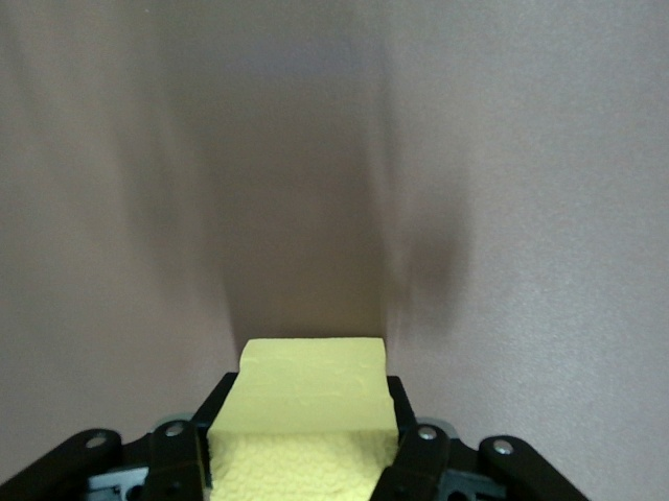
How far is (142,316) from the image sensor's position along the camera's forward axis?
19.6cm

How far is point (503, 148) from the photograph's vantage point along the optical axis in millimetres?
144

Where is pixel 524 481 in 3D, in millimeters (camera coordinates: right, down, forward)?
(44, 53, 94)

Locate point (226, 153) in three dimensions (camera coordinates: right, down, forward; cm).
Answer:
(-4.6, -4.2, 16.7)

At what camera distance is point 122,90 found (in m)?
0.170

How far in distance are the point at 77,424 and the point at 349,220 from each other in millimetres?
193

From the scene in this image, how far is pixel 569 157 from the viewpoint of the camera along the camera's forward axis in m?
0.140

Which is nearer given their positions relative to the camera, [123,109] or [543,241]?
[543,241]

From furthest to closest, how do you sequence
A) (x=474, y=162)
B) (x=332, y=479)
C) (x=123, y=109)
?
(x=123, y=109)
(x=474, y=162)
(x=332, y=479)

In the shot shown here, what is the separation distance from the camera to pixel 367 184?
15.7 centimetres

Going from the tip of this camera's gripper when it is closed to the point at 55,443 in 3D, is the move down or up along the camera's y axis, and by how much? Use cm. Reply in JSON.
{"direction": "down", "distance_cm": 4.5}

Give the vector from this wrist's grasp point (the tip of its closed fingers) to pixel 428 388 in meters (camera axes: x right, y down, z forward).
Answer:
(0.049, -0.005, 0.007)

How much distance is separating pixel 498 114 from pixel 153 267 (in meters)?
0.160

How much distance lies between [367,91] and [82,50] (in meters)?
0.124

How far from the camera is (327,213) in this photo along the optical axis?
0.163 metres

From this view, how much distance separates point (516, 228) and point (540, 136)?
0.108 ft

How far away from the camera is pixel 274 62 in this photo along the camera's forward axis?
154 mm

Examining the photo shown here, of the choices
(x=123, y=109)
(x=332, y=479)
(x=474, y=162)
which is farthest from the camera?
(x=123, y=109)

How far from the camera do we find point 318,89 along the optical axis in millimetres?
153

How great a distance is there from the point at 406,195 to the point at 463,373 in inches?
3.01

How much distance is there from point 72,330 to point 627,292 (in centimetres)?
25.1

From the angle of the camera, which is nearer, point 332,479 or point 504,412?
point 332,479

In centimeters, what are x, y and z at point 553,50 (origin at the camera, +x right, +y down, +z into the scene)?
(7.2, -6.8, 13.3)

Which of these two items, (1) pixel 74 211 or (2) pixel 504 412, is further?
(1) pixel 74 211

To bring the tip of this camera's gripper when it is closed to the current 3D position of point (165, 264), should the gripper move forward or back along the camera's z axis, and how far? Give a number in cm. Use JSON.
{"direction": "forward", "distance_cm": 2.2}

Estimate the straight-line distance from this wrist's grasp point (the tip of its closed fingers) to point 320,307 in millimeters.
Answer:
41

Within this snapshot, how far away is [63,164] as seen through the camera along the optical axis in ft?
0.608
